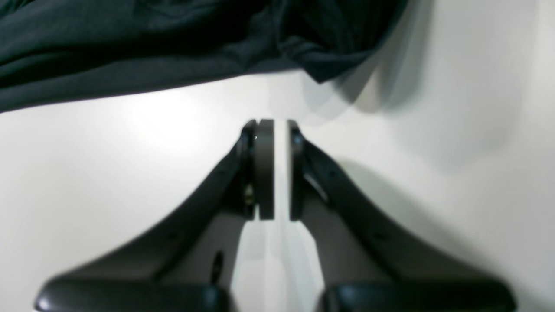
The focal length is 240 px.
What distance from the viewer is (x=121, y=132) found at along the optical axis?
0.545 ft

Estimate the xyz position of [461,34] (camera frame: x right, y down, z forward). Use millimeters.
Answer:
(103, -69, 133)

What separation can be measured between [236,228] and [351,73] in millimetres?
110

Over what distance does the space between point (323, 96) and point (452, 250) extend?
104 millimetres

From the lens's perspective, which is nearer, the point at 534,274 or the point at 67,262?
the point at 534,274

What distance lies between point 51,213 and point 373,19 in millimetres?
248

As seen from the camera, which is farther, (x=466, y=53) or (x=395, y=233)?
(x=466, y=53)

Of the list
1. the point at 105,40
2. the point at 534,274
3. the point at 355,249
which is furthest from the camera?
the point at 105,40

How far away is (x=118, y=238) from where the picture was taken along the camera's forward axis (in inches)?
5.96

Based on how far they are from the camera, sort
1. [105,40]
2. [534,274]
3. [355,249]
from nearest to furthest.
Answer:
[355,249]
[534,274]
[105,40]

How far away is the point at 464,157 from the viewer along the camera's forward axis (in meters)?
0.122

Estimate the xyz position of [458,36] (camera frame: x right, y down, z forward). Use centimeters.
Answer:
(10.2, -6.8, 13.3)

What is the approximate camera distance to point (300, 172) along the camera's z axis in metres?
0.092

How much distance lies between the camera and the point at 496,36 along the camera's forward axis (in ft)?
0.423

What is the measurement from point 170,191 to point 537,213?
196 millimetres

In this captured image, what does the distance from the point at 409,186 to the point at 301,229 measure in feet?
0.203

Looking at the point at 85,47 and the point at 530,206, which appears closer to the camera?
the point at 530,206

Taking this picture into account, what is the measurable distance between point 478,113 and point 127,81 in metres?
0.218

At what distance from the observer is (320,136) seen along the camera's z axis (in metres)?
0.138

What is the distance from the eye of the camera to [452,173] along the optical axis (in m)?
0.121

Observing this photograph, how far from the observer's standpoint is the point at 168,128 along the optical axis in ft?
0.524

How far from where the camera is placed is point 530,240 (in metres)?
0.110

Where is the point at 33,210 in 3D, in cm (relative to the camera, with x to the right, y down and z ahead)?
(-17.6, 3.9, 16.8)
